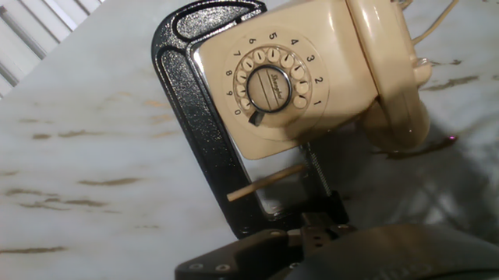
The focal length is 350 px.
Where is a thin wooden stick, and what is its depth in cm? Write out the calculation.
Location: (265, 184)
Endpoints: (228, 198), (304, 164)
Size in the image = √((304 − 228)² + (198 − 164)²) = 83 px
Actual size ≈ 10.0 cm
Distance = focal length × actual size / size in the image = 350 × 10.0 / 83 = 42.2 cm
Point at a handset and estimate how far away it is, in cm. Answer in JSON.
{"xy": [391, 70], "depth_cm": 31.0}
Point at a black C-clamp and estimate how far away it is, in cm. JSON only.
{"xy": [195, 133], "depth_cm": 40.7}
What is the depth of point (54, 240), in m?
0.43
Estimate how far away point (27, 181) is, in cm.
41.5
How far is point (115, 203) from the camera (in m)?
0.42
